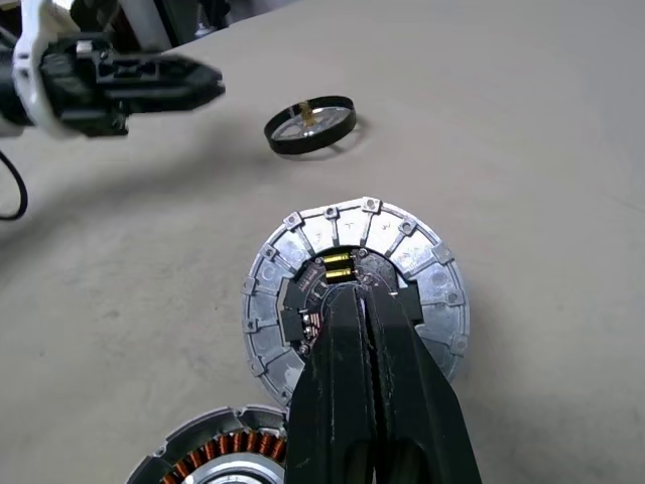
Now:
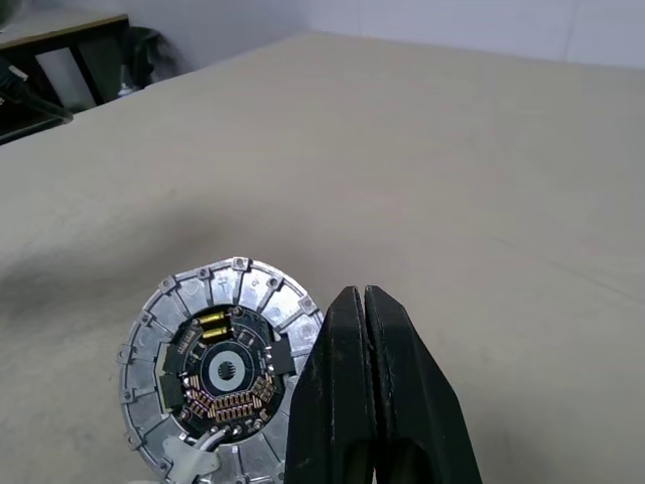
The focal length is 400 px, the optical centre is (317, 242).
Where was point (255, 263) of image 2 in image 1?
[385, 205]
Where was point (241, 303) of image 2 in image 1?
[368, 245]
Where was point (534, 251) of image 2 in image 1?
out of view
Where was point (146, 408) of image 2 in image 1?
[268, 339]
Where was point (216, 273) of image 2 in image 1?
[343, 213]
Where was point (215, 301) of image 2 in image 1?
[341, 242]
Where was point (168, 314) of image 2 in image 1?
[292, 250]
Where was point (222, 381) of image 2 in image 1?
hidden
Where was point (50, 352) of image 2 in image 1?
[158, 279]
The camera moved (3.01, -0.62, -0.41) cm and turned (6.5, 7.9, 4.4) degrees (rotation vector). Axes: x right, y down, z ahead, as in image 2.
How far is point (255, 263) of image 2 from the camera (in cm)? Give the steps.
Match in image 1: (385, 205)
Lens distortion: small
With the camera's turn undone = (385, 205) rotated by (-6.5, -7.9, -4.4) degrees = (328, 248)
Disparity in x = 328 − 255 = 73 px
Pixels from centre = 328 − 317 = 11 px
Depth = (focal length × move right − pixels from centre × move ahead) / disparity = (400 × 3.01 − 11 × (-0.41)) / 73 = (1204 − (-4.51)) / 73 = 1208.51 / 73 = 16.6 cm
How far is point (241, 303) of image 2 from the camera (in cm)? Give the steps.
Match in image 1: (368, 245)
Lens distortion: small
With the camera's turn undone = (368, 245) rotated by (-6.5, -7.9, -4.4) degrees = (315, 289)
Disparity in x = 315 − 241 = 74 px
Pixels from centre = 315 − 317 = -2 px
Depth = (focal length × move right − pixels from centre × move ahead) / disparity = (400 × 3.01 − (-2) × (-0.41)) / 74 = (1204 − 0.82) / 74 = 1203.18 / 74 = 16.3 cm
